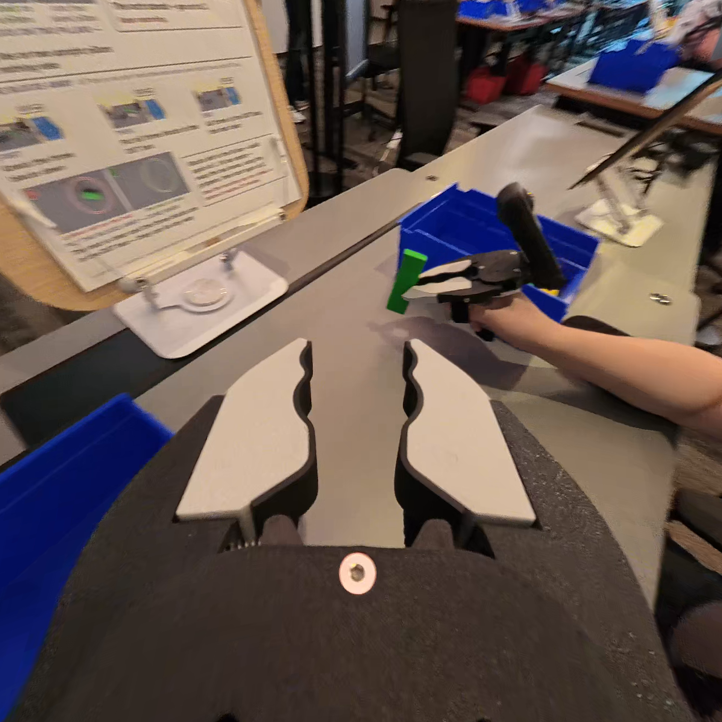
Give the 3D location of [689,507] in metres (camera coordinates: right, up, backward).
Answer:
(0.516, -0.229, -0.476)

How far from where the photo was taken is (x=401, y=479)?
75 millimetres

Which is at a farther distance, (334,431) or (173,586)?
(334,431)

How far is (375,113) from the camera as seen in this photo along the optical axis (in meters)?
2.895

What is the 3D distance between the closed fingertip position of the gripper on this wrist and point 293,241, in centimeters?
53.3

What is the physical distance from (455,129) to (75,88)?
391.4cm

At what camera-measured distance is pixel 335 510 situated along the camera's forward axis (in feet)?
1.074

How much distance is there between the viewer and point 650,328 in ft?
1.796

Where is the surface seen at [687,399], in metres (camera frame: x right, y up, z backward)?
(0.411, -0.048, -0.381)

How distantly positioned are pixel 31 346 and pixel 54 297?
220mm

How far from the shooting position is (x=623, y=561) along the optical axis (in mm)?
55

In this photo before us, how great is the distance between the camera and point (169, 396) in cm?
38.7

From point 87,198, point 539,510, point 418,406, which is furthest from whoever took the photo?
point 87,198

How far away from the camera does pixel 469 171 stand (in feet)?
3.109

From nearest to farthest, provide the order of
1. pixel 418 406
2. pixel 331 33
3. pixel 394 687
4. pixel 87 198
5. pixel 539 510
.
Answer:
pixel 394 687
pixel 539 510
pixel 418 406
pixel 87 198
pixel 331 33

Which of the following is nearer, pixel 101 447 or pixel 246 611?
pixel 246 611

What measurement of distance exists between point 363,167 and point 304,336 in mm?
2518

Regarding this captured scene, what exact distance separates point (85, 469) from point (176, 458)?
0.301 metres

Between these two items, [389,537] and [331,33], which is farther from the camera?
[331,33]

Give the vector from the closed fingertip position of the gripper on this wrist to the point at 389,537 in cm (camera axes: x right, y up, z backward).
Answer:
(3.1, -19.3, -17.3)

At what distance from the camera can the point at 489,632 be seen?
0.142 ft

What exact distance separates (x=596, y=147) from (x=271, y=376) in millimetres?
1668

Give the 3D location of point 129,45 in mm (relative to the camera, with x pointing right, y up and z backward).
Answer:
(-200, 273, -262)

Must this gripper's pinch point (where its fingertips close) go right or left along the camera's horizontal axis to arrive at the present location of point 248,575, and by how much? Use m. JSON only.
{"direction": "left", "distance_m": 0.017}

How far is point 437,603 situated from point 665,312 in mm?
787

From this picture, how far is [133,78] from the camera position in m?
0.269

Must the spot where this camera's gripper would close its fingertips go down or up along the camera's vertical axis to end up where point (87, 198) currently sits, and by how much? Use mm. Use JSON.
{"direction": "up", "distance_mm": 137}
